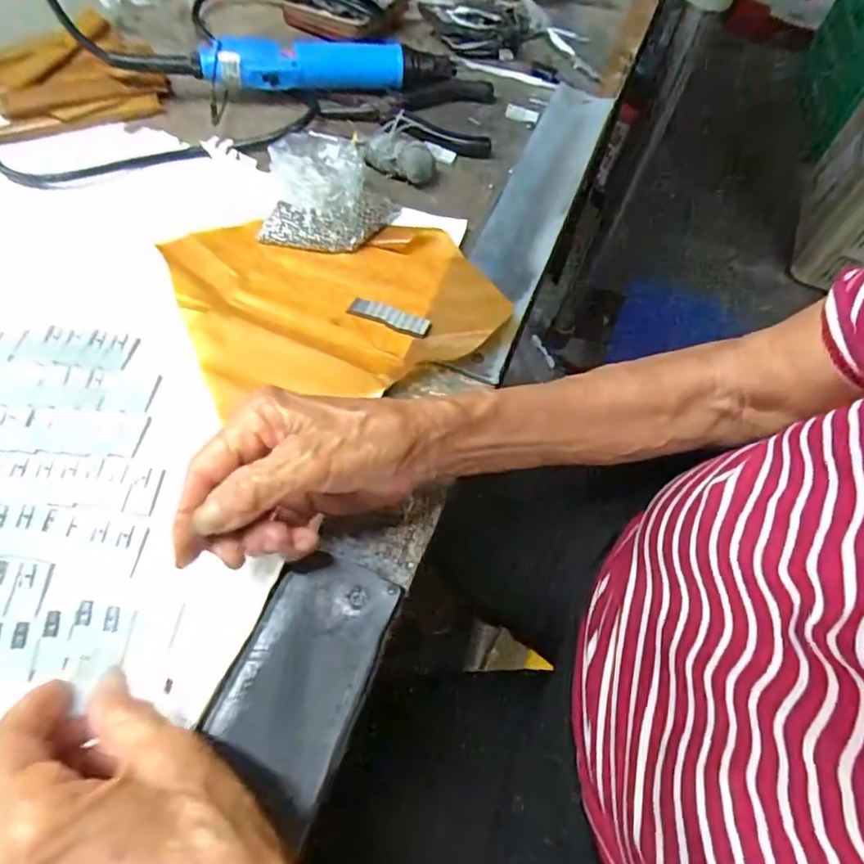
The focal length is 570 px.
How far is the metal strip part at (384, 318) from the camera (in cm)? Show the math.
Opposite edges: (350, 304), (429, 331)
True span parallel to the image plane: about 5.6 cm
Apparent span = sqrt((429 - 350)^2 + (331 - 304)^2) = 83 px
Depth = focal length * true span / apparent span = 570 * 5.6 / 83 = 38.5 cm
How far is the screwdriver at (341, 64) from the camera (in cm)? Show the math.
Opposite edges: (199, 64), (453, 64)
True span parallel to the image plane: about 21.7 cm
Apparent span = 453 - 199 = 254 px
Depth = focal length * true span / apparent span = 570 * 21.7 / 254 = 48.7 cm
